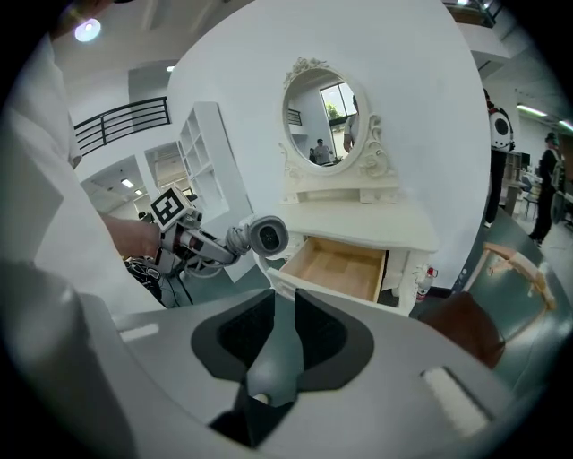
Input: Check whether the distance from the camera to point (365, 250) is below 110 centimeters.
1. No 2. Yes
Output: 2. Yes
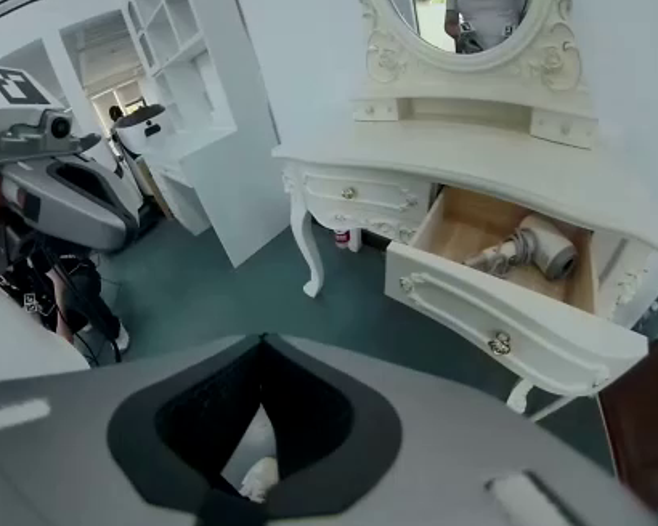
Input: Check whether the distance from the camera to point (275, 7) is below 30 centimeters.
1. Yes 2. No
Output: 2. No
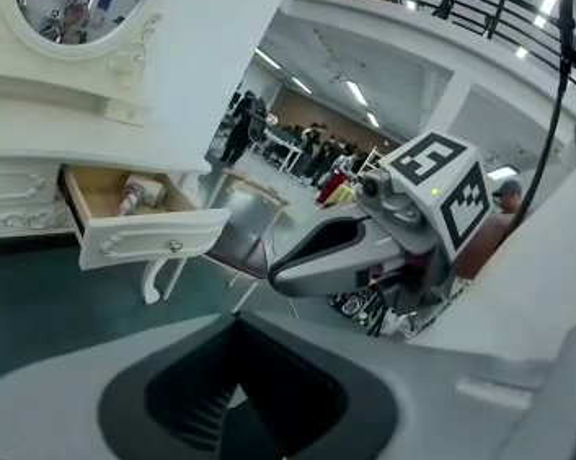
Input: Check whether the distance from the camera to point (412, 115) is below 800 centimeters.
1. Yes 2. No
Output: 1. Yes
